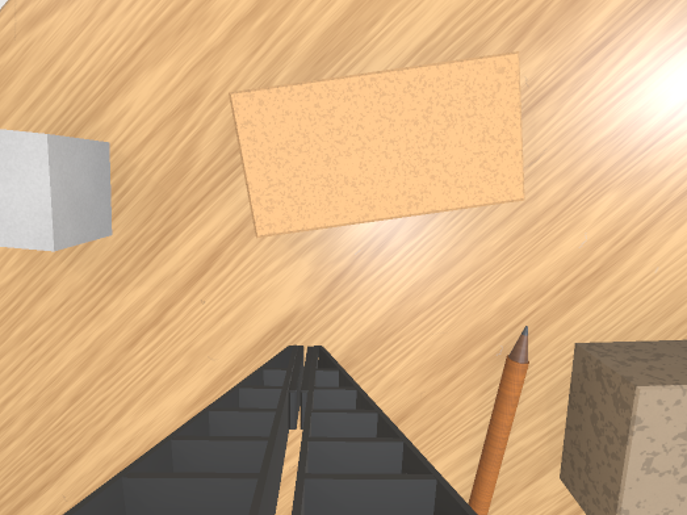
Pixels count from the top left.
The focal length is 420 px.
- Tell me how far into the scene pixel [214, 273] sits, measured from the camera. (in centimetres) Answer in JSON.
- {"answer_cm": 15.5}
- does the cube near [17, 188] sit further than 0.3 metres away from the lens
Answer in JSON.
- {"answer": false}
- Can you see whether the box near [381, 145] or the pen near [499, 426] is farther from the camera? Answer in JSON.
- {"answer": "pen"}
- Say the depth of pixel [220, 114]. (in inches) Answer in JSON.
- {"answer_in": 5.7}
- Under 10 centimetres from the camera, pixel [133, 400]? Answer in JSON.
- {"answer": false}
